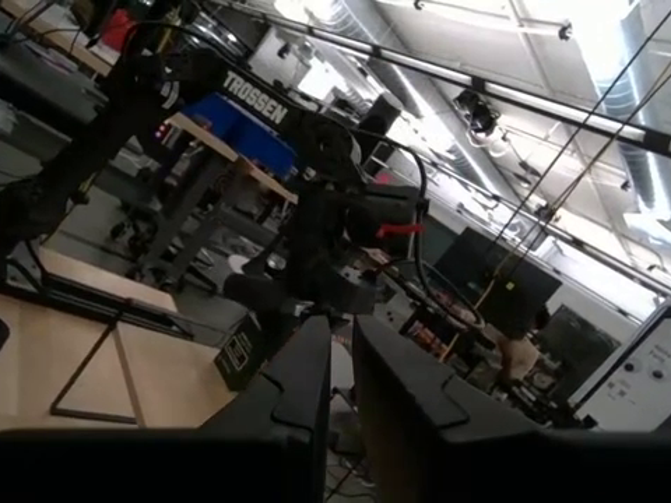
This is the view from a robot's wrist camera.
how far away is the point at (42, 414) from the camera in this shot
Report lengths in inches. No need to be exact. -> approximately 20 in
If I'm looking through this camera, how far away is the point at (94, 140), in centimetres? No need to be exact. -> approximately 56 cm
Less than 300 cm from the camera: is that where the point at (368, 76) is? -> no
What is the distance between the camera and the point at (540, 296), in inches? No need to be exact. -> approximately 96 in
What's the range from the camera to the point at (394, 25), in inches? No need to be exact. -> approximately 198 in
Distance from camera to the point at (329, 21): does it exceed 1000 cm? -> no
